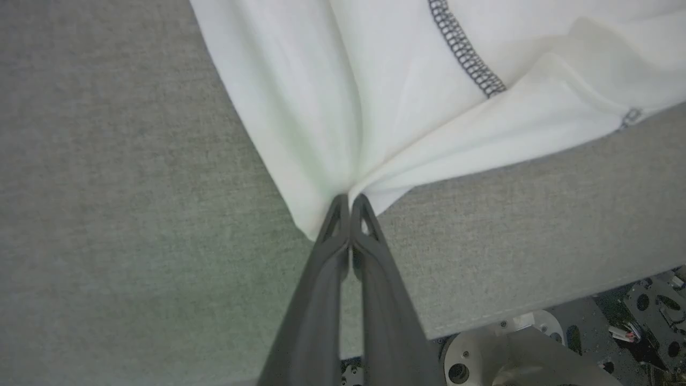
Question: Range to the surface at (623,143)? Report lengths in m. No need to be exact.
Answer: 0.13 metres.

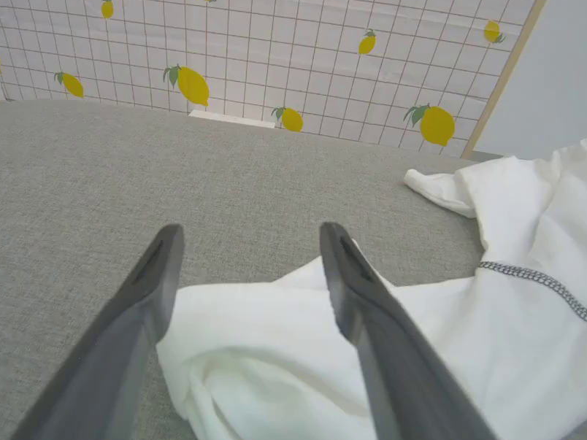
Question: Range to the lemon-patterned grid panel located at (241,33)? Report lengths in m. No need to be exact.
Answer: 0.79 metres.

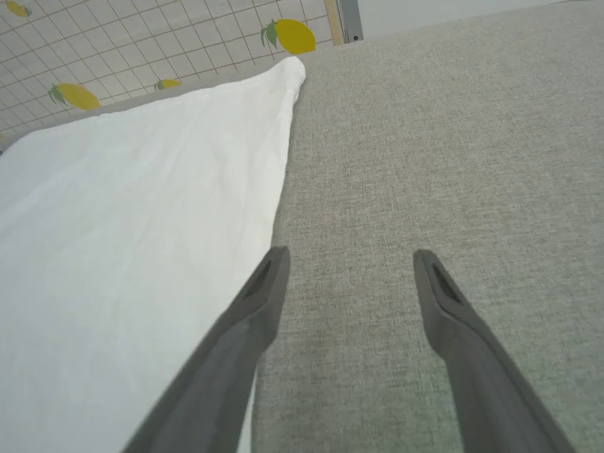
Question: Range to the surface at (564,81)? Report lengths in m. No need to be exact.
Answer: 0.17 metres.

